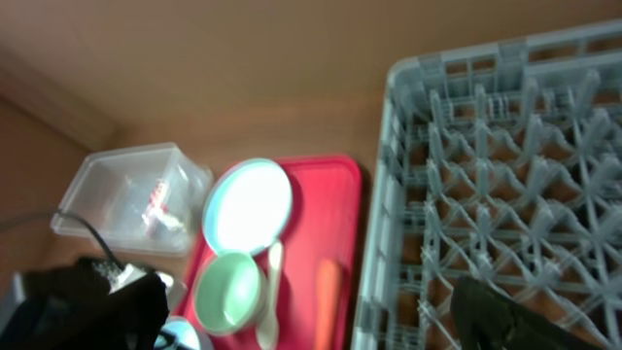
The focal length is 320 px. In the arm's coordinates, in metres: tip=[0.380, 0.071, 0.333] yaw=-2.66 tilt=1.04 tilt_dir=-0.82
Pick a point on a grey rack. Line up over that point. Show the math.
Grey rack: at (498, 204)
Spot straight below the gripper: (430, 348)
Error right in the image ≈ 0.109 m
Error up in the image ≈ 0.151 m
Image right, in the arm's axes = (cos(yaw), sin(yaw)) = (cos(-2.66), sin(-2.66)) = (-0.886, -0.463)
Image up, in the arm's axes = (-sin(yaw), cos(yaw)) = (0.463, -0.886)
Move = error right * image right + error up * image up = 0.109 * (-0.886, -0.463) + 0.151 * (0.463, -0.886) = (-0.027, -0.184) m
Goal = tip + move = (0.380, 0.071) + (-0.027, -0.184) = (0.353, -0.113) m
Length of the move = sqrt((-0.027)^2 + (-0.184)^2) = 0.186 m
Lined up to begin with (within 0.02 m)? 0.186 >= 0.02, so no
